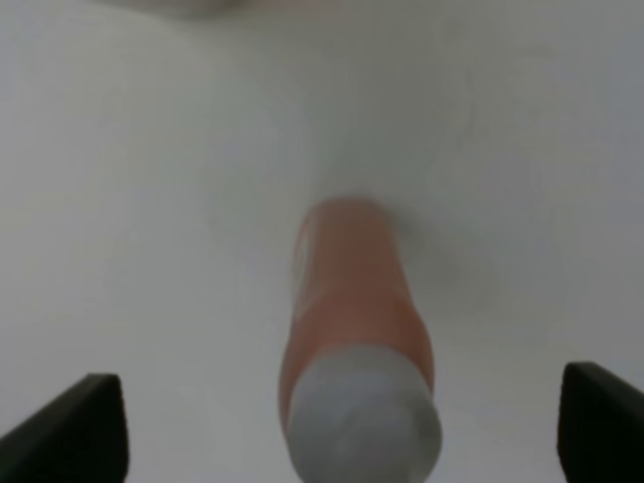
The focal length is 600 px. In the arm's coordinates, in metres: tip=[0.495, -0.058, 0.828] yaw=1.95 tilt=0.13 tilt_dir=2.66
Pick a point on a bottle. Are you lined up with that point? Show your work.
Bottle: pixel (353, 303)
Where the gripper would land: (345, 400)
Offset right in the picture ≈ 0.004 m
Offset up in the picture ≈ 0.017 m
Picture right, in the arm's axes = (cos(yaw), sin(yaw)) = (cos(1.95), sin(1.95)) = (-0.370, 0.929)
Picture up, in the arm's axes = (-sin(yaw), cos(yaw)) = (-0.929, -0.370)
Move = offset right * picture right + offset up * picture up = 0.004 * (-0.370, 0.929) + 0.017 * (-0.929, -0.370) = (-0.017, -0.003) m
New position = tip + move = (0.495, -0.058) + (-0.017, -0.003) = (0.478, -0.061) m
Length of the move = sqrt((-0.017)^2 + (-0.003)^2) = 0.017 m
Lined up (within 0.02 m)? 0.017 < 0.02, so yes
